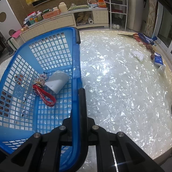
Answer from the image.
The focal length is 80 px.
From the lens, the red strap at pixel x=50, y=96 is about 20.3 cm away.
The distance from the camera to point x=48, y=111 comes out to 20.7 cm.
The white tissue at pixel x=138, y=55 and the red strap at pixel x=50, y=96 sit about 34.6 cm from each other.
The blue basket at pixel x=76, y=68 sits 9.6 cm from the camera.
The estimated distance from the blue basket at pixel x=76, y=68 to point x=38, y=142 is 8.7 cm.
Weighing point x=93, y=157 against the white tissue at pixel x=138, y=55 for camera distance, the nearer is point x=93, y=157.
